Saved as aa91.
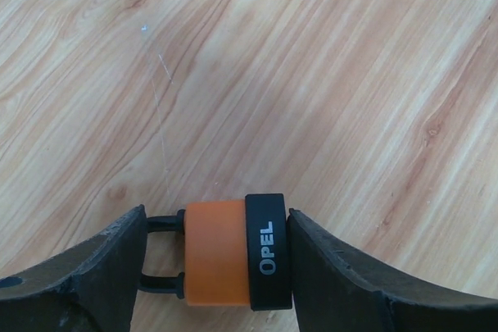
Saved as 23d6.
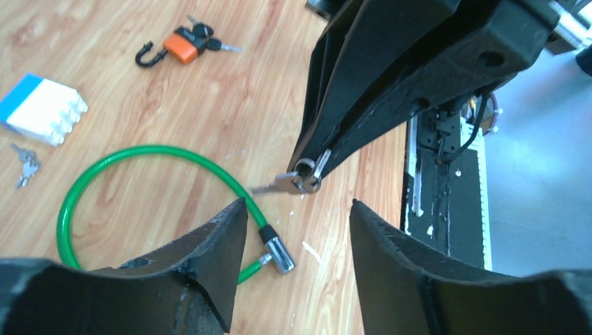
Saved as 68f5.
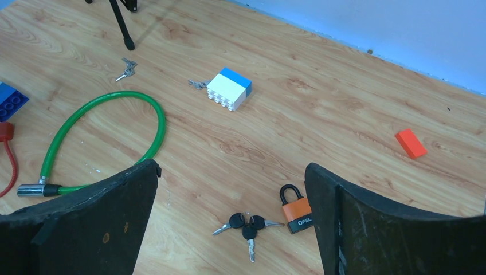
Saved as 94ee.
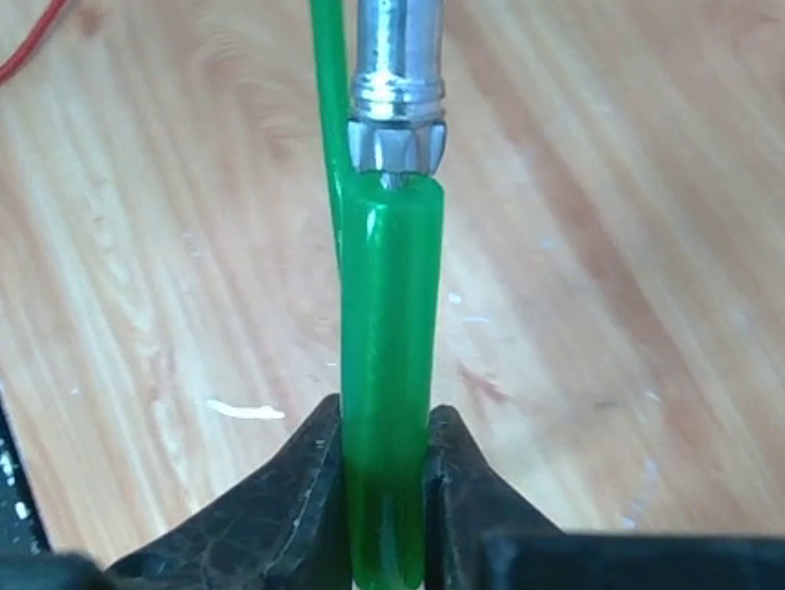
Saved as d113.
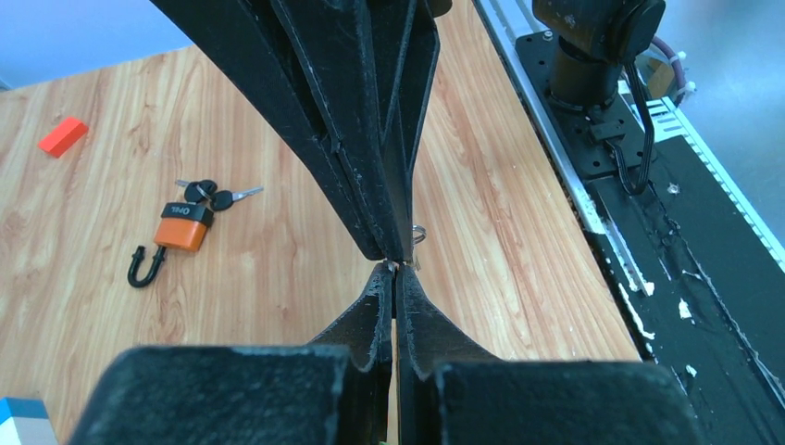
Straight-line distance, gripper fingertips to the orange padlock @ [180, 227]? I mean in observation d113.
0.303 m
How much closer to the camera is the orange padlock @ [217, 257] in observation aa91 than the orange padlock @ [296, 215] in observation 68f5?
0.228 m
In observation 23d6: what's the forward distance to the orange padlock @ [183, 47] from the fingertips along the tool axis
0.319 m
